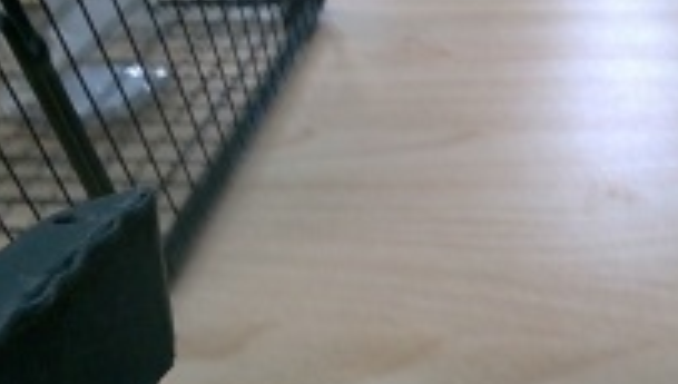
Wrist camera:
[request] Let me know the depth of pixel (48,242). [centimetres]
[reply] ~7.8 cm
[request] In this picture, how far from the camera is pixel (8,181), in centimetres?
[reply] ~30.6 cm
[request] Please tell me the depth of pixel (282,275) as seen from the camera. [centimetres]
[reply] ~23.7 cm
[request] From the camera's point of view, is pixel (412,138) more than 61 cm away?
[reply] no
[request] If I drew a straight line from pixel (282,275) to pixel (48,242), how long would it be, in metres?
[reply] ~0.160 m
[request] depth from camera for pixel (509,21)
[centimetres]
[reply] ~34.0 cm
